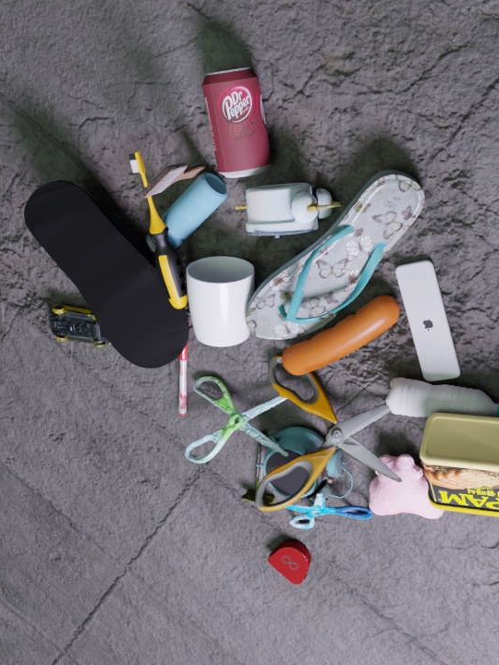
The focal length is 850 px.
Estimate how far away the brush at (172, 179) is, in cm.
95.3
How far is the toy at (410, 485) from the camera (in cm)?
105.5
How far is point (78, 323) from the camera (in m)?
1.127
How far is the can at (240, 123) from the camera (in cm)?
95.2
